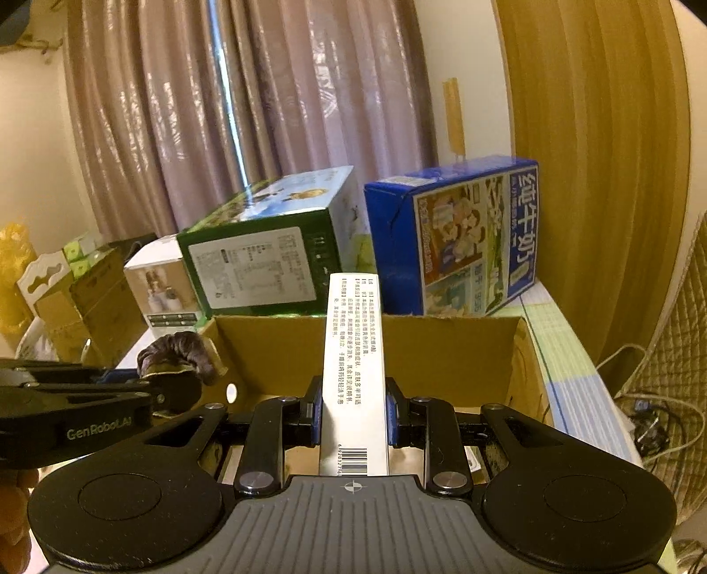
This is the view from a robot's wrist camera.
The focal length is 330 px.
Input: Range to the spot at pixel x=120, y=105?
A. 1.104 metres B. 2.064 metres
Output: A
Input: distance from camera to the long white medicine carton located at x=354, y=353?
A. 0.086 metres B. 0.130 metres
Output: B
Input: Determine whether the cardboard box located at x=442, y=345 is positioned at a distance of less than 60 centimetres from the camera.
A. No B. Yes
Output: B
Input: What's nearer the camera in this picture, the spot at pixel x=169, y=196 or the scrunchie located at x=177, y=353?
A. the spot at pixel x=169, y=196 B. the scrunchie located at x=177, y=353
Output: B
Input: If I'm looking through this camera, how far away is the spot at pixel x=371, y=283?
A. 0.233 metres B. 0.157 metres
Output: B
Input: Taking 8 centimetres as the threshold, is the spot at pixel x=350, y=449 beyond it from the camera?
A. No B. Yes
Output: B
